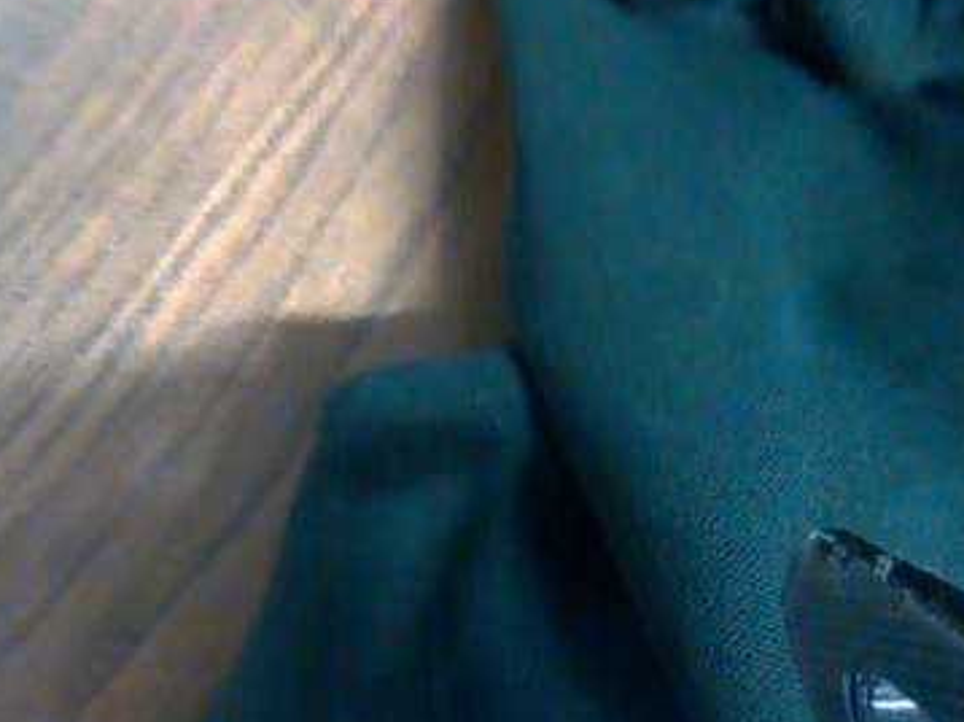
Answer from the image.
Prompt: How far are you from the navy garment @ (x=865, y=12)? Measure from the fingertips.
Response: approximately 14.0 cm

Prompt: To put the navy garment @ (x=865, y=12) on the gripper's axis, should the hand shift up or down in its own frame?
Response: up

